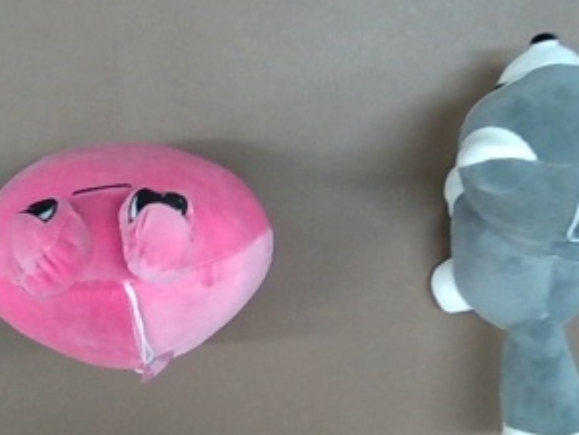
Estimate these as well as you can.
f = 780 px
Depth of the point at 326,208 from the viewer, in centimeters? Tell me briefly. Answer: About 57.6 centimetres from the camera.
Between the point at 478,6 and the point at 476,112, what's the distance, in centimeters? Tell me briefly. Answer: Somewhere around 14.5 centimetres.
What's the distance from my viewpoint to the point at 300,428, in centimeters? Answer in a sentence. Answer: It's about 60.5 centimetres away.
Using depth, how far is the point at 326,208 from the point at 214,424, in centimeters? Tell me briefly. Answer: Straight line: 19.1 centimetres.
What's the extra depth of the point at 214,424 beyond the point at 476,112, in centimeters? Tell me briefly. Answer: Roughly 16.2 centimetres farther from the camera.
